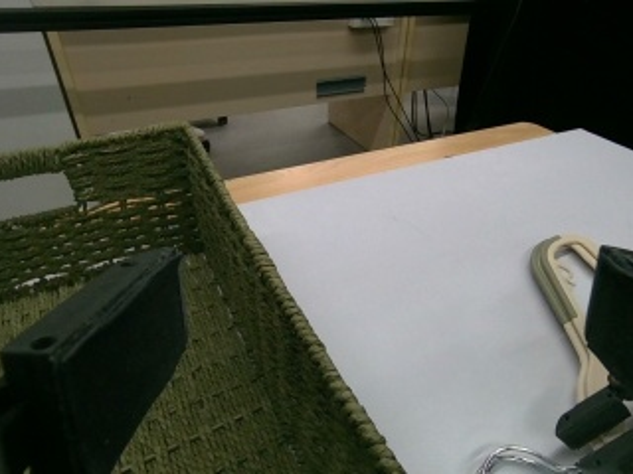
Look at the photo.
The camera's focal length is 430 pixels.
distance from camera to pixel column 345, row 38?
The camera is 150.2 cm from pixel column 345, row 38.
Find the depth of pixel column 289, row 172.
57.4 cm from the camera.
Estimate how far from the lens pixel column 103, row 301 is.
Approximately 7.1 cm.
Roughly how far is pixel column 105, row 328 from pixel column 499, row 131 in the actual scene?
My estimate is 75.2 cm.
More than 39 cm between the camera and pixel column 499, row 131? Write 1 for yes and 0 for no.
1
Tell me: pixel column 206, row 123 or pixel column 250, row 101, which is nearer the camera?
Pixel column 250, row 101, it seems.
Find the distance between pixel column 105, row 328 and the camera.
The depth is 6.7 cm.
